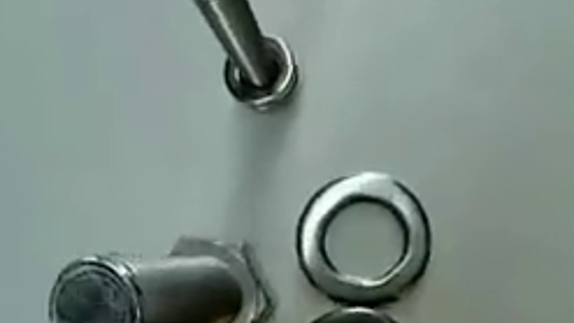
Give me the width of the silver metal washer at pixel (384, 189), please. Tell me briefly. Somewhere near 3.5 cm.
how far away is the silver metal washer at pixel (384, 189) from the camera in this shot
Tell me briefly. About 13.5 cm.
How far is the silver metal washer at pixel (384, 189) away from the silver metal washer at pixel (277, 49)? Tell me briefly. Best guess: 4.8 cm.
